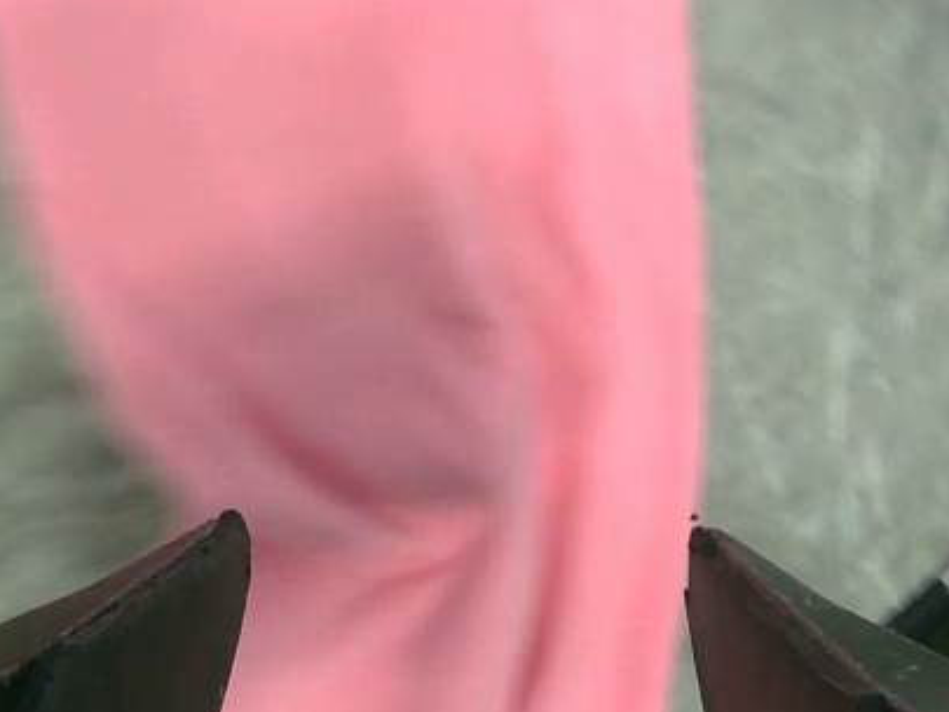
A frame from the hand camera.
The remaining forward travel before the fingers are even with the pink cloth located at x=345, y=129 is 5 inches.
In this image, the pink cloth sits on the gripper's left.
